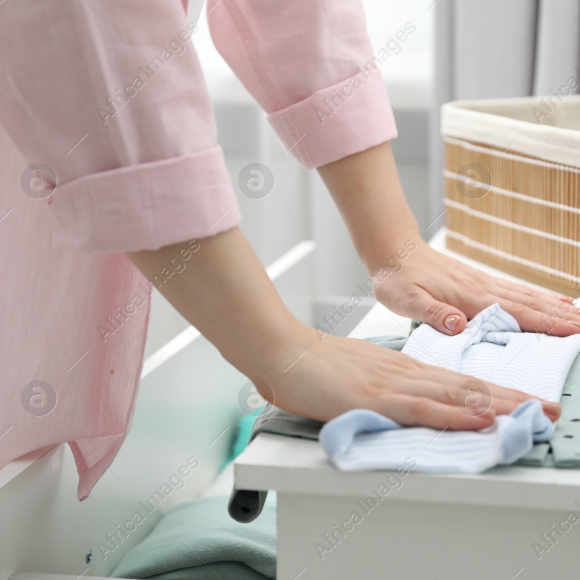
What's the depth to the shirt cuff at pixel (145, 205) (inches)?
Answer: ~30.4 inches
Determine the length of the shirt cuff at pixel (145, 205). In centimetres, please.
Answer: ~12.6 centimetres
